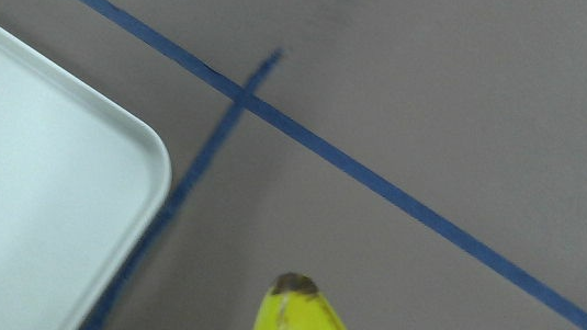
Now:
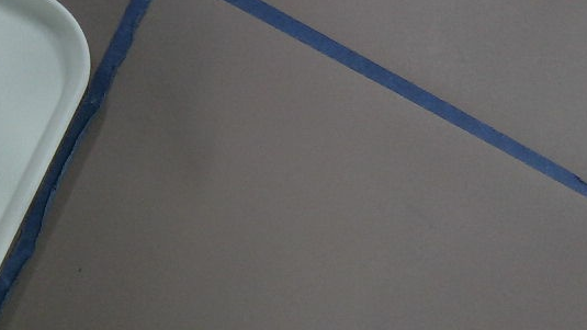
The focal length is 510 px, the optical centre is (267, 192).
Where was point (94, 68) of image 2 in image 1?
[174, 184]
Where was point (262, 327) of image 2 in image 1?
out of view
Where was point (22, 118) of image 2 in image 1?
[111, 218]
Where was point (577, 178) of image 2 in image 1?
out of view
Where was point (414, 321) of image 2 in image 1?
out of view
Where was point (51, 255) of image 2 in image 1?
out of view
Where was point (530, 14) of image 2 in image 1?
out of view
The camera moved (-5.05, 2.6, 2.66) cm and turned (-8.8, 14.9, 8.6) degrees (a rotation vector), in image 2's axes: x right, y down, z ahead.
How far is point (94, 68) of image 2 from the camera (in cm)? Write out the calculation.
In image 1: (174, 184)
Lens distortion: small
With the camera's turn undone = (174, 184) rotated by (8.8, -14.9, -8.6) degrees = (18, 127)
Disparity in x = 18 - 94 = -76 px
Pixels from centre = 18 - 267 = -249 px
Depth = (focal length * move right - pixels from centre * move ahead) / disparity = (510 * (-5.05) - (-249) * 2.66) / (-76) = (-2575.5 - (-662.34)) / (-76) = -1913.16 / (-76) = 25.2 cm
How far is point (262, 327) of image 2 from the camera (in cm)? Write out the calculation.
In image 1: out of view, so can't triangulate
Depth by eye ≈ 27.9 cm
